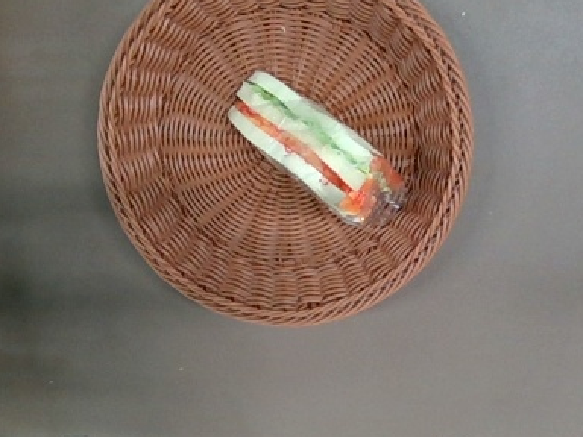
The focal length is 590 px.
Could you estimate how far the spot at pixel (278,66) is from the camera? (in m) About 0.490 meters.
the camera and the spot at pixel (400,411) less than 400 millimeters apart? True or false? false
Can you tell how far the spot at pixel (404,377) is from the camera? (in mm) Depth: 557 millimeters.
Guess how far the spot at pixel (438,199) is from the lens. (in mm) The camera is 466 millimeters from the spot at pixel (438,199).
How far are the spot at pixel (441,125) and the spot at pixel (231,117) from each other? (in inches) My estimate is 6.5 inches.
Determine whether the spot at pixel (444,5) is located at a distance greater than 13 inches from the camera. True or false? true
